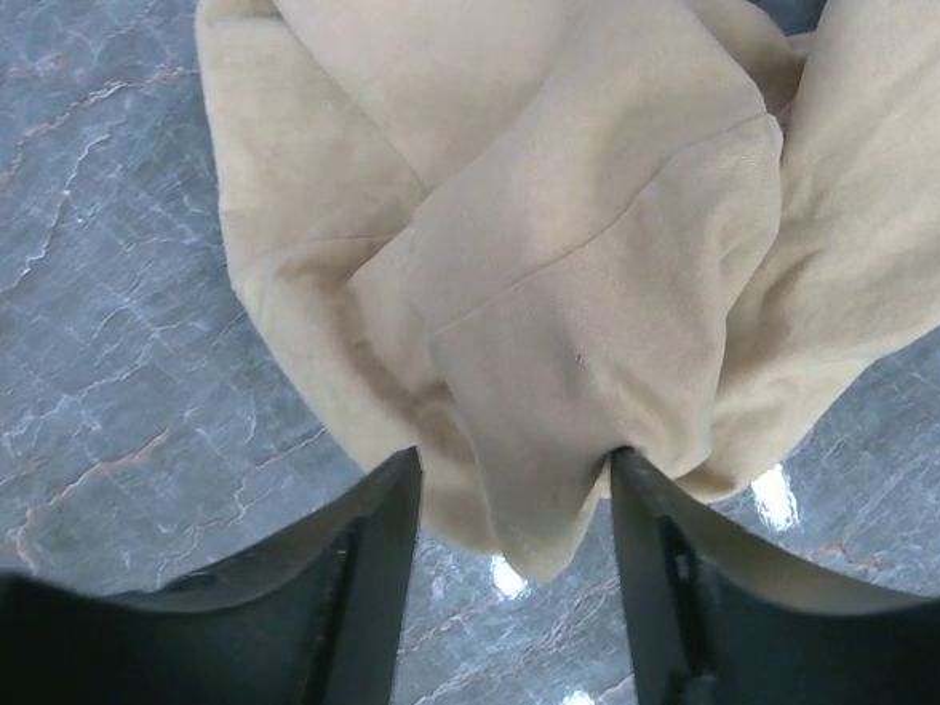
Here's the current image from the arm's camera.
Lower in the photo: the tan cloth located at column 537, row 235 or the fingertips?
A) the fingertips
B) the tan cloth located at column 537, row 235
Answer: A
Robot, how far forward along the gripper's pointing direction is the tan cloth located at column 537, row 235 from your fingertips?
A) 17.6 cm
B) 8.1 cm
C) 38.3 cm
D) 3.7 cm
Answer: D
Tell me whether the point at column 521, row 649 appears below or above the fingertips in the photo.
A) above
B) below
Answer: B
